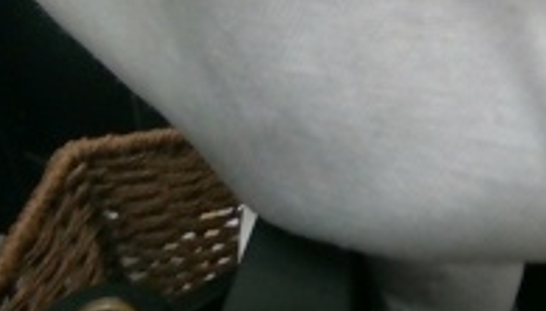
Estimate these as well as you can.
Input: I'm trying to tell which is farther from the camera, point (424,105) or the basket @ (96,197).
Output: basket @ (96,197)
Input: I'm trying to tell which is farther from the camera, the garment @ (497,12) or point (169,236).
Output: point (169,236)
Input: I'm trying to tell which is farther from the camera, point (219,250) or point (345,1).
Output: point (219,250)
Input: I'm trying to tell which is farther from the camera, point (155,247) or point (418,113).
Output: point (155,247)
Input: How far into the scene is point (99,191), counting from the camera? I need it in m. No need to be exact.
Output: 0.35
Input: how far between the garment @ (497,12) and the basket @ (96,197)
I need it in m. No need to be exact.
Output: 0.33
